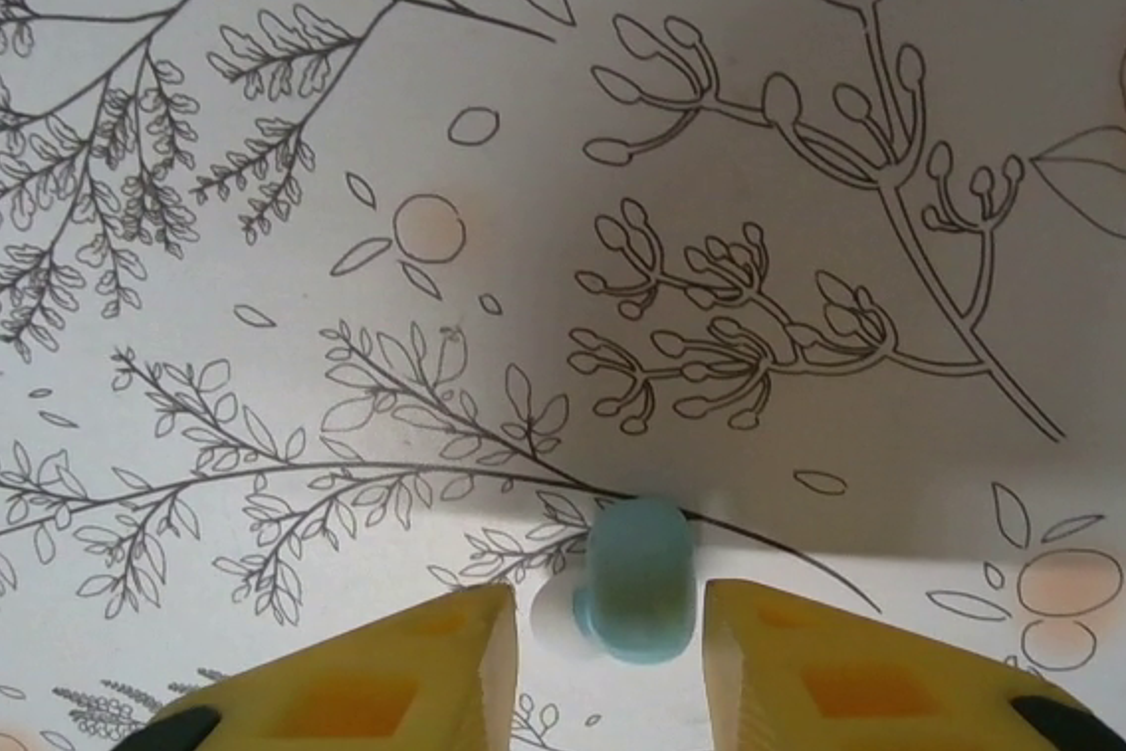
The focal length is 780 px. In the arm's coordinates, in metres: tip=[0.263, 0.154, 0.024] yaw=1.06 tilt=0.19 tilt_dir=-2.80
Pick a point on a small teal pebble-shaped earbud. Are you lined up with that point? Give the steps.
Small teal pebble-shaped earbud: pixel (639, 577)
Where the gripper would land: (613, 600)
Error right in the image ~ 0.003 m
Error up in the image ~ 0.003 m
Image right, in the arm's axes = (cos(yaw), sin(yaw)) = (cos(1.06), sin(1.06)) = (0.489, 0.872)
Image up, in the arm's axes = (-sin(yaw), cos(yaw)) = (-0.872, 0.489)
Move = error right * image right + error up * image up = 0.003 * (0.489, 0.872) + 0.003 * (-0.872, 0.489) = (-0.001, 0.004) m
Goal = tip + move = (0.263, 0.154) + (-0.001, 0.004) = (0.262, 0.158) m
Distance to move = sqrt((-0.001)**2 + 0.004**2) = 0.004 m
Lined up (within 0.02 m)? 0.004 < 0.02, so yes
